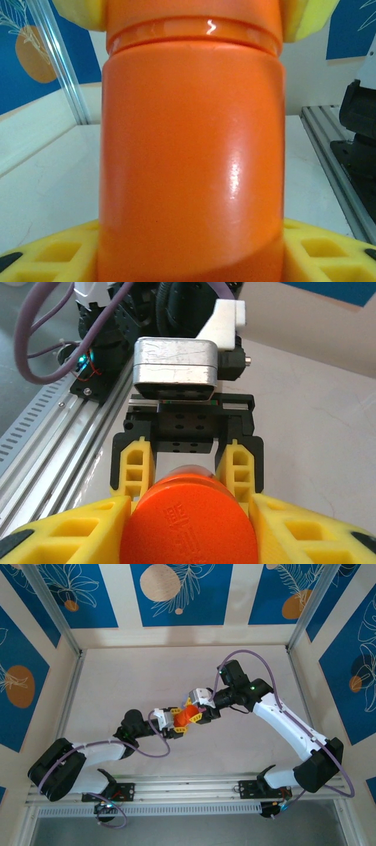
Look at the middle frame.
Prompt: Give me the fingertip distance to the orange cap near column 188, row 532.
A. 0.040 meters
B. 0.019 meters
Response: B

